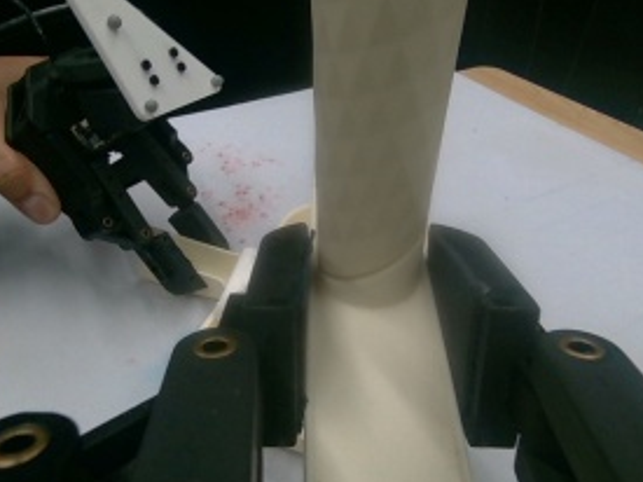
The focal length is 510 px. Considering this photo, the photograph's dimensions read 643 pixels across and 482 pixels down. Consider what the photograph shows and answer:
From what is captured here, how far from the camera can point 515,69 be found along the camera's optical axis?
1435 mm

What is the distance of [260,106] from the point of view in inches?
20.49

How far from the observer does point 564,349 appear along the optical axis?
71mm

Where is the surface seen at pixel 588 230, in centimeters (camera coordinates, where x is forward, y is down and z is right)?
(35.6, -0.7, 18.8)

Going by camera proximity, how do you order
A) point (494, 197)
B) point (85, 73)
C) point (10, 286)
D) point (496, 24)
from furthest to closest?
1. point (496, 24)
2. point (494, 197)
3. point (10, 286)
4. point (85, 73)

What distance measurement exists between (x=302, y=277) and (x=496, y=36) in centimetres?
151.4

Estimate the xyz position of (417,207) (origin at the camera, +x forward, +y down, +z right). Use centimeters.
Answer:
(9.1, -0.6, 1.7)

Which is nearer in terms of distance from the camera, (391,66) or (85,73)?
(391,66)

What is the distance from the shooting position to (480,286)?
8.1 centimetres

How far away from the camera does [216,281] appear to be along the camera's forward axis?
0.304m

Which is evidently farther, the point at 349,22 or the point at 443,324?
the point at 443,324

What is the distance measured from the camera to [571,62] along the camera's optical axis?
4.421 feet

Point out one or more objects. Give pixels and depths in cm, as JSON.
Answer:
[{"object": "brush handle", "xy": [389, 122], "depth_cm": 7.8}]

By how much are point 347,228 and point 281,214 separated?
0.282m

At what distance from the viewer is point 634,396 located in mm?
61

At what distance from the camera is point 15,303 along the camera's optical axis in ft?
1.004

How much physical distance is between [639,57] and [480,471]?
1.581 meters
